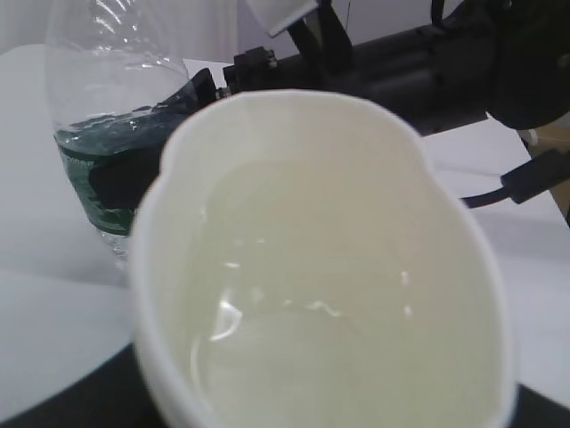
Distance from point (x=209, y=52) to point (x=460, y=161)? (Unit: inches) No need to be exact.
Around 41 in.

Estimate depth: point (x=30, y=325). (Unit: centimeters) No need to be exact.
Around 23 cm.

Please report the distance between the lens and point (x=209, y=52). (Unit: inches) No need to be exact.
It's 51 in away.

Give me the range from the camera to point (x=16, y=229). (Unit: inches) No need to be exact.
That's 11 in.

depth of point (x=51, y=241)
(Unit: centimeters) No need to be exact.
Around 28 cm.

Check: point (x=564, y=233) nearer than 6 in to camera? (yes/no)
No

